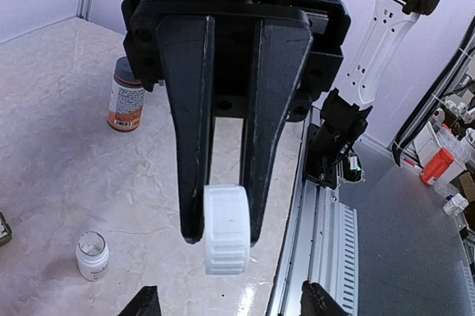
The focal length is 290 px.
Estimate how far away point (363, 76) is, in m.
0.424
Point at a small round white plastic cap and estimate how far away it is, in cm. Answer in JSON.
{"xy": [225, 201], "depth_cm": 8.2}
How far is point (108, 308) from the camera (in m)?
0.243
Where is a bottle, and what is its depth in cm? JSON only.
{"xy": [442, 159], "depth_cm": 63.2}
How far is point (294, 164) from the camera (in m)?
0.530
